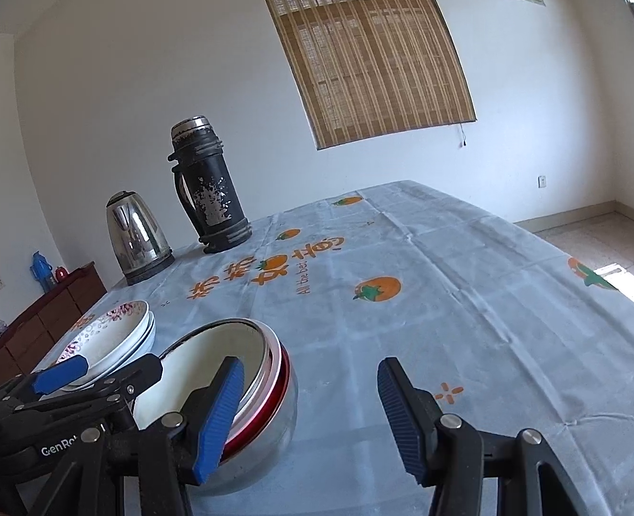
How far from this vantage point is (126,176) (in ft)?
6.054

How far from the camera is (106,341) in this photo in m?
0.345

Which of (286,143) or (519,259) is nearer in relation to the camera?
(519,259)

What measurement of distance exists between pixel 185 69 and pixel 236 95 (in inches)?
18.00

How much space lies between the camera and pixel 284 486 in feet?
0.455

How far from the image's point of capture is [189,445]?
0.064 meters

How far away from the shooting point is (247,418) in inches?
4.66

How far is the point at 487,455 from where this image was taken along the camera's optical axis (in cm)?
5.7

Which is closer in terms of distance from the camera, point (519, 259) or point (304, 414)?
point (304, 414)

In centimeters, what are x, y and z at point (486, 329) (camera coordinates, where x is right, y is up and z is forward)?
(14.6, -5.7, 21.5)

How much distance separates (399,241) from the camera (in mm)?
434

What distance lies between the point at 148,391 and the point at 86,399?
0.261 ft

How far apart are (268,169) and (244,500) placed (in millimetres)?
1929

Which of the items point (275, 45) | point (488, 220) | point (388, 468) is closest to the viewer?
point (388, 468)

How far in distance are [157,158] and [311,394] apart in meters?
2.144

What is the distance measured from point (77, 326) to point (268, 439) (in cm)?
70.1

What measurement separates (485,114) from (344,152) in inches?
44.71

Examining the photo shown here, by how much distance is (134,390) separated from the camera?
128 mm

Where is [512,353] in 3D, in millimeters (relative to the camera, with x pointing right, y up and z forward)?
(153, -69, 181)

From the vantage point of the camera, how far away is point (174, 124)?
173.4 cm

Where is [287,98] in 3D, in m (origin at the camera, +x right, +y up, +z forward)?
(-0.181, 1.052, 1.715)

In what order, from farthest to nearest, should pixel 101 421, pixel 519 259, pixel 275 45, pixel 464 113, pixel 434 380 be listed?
1. pixel 464 113
2. pixel 275 45
3. pixel 519 259
4. pixel 434 380
5. pixel 101 421

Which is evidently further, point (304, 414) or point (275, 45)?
point (275, 45)
